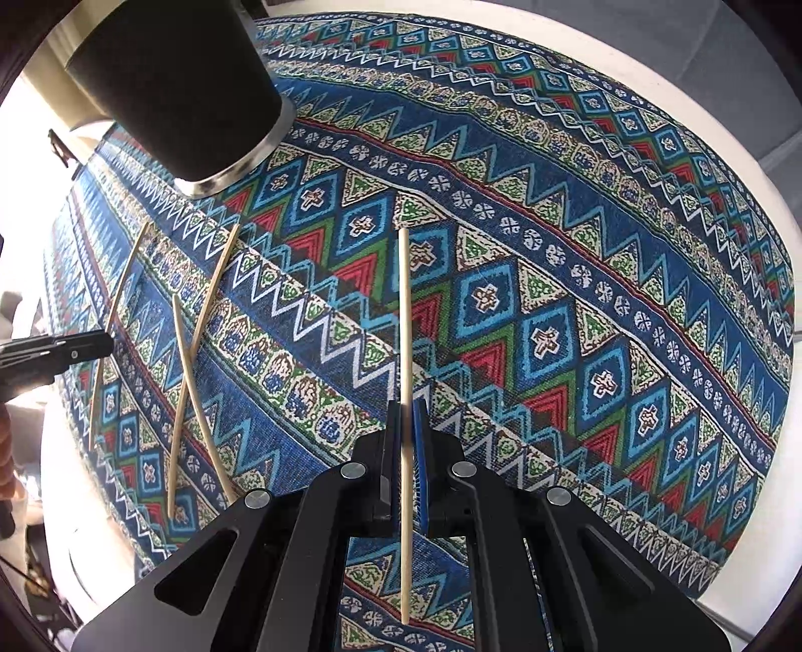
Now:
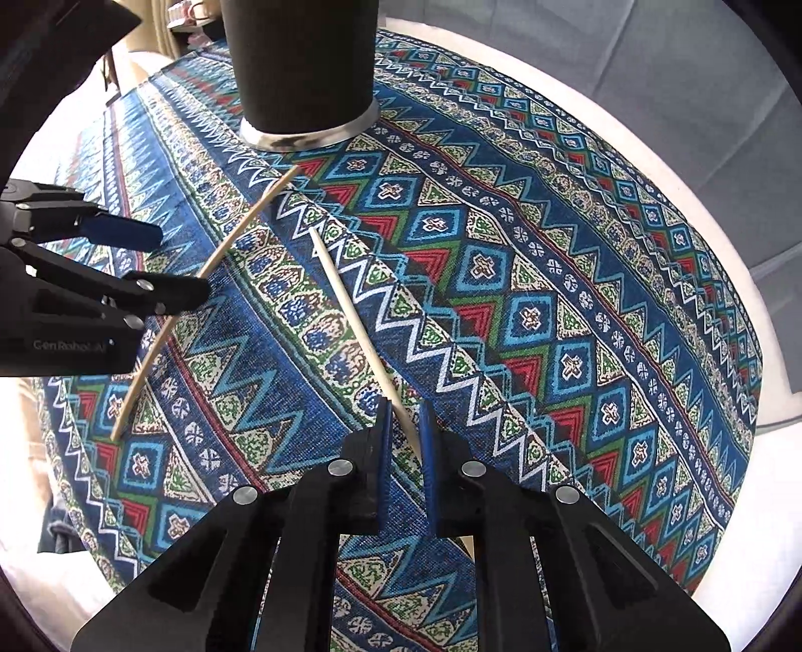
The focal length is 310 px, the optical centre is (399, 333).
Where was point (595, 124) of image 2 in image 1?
[543, 37]
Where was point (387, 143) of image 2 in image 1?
[305, 145]
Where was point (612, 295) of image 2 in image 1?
[590, 238]
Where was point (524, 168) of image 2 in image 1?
[459, 117]
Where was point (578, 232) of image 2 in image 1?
[535, 173]
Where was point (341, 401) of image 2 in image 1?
[305, 435]
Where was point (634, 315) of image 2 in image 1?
[623, 254]
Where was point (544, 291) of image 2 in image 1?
[499, 259]
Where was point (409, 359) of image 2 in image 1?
[355, 385]
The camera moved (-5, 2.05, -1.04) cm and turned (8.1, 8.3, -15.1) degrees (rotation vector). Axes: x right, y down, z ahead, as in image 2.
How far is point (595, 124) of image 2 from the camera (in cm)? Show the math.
Same point in image 1: (543, 37)
Lens distortion: too large to triangulate
Depth ≈ 27.8 cm
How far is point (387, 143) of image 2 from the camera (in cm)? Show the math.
Same point in image 1: (305, 145)
Lens distortion: too large to triangulate
Depth ≈ 19.4 cm
